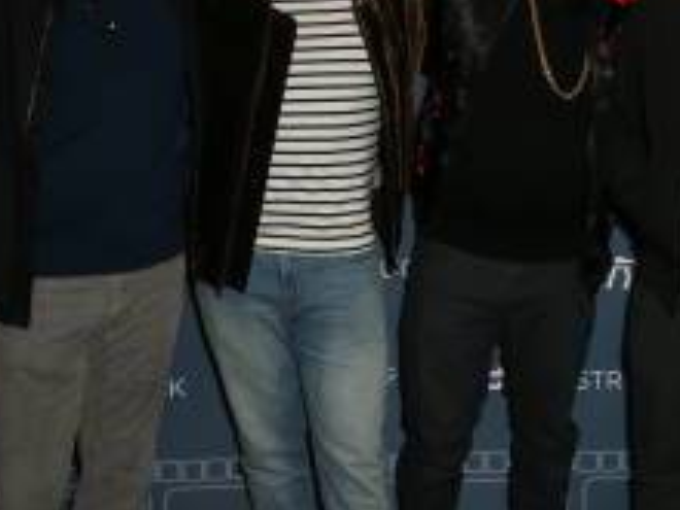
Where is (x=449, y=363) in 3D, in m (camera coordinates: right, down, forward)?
(0.25, 0.24, 2.76)

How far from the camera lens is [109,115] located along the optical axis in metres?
2.45

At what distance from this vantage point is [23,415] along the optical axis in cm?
257

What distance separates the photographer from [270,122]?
251cm

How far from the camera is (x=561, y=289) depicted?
2.70m

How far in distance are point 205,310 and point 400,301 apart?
0.65 meters

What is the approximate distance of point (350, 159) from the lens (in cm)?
259

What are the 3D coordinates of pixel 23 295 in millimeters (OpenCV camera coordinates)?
(-586, 70, 2455)

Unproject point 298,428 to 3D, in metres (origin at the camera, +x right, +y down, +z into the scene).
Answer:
(-0.08, 0.38, 2.81)

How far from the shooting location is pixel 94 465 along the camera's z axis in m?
2.72

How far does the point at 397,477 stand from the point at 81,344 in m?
0.85

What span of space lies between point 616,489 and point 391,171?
1267mm

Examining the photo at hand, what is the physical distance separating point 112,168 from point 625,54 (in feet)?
3.59

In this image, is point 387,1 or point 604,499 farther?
point 604,499

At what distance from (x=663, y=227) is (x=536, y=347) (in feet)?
1.39

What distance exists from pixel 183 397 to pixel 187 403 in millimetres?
19

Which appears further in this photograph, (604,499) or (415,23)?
(604,499)

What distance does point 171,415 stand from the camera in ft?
10.9

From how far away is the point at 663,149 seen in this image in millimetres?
2536

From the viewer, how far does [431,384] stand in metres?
2.77
